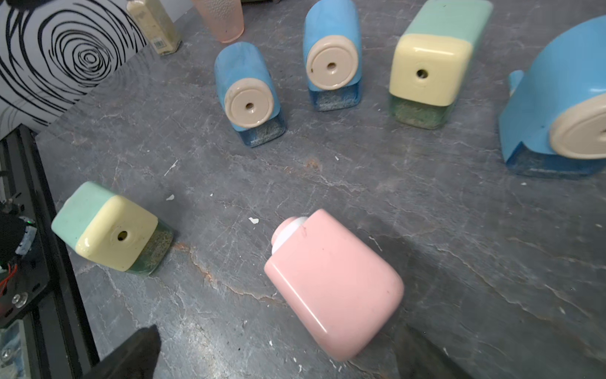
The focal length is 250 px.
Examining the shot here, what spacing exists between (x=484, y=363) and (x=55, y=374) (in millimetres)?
359

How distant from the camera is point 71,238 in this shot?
0.602 ft

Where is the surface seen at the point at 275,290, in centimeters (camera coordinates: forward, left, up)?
(21.2, 2.5, -8.2)

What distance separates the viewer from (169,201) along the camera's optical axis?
0.283 meters

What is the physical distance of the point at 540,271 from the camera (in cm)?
18.8

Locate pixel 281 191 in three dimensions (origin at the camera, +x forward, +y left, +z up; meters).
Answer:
(0.259, 0.024, -0.002)

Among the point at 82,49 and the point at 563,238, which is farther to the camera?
the point at 82,49

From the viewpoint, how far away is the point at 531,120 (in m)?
0.193

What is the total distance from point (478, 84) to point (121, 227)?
36.2 centimetres

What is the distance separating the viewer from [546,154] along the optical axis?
0.196 m

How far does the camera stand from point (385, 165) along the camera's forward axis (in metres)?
0.250

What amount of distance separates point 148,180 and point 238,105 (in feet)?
0.553

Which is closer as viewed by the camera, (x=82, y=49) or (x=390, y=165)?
(x=390, y=165)

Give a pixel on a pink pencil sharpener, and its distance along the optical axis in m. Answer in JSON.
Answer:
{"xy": [333, 284], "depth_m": 0.132}

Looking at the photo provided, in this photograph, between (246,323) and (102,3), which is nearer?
(246,323)

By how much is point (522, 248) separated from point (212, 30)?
0.473m

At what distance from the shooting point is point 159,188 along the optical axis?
0.969 feet

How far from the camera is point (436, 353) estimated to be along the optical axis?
0.081 metres
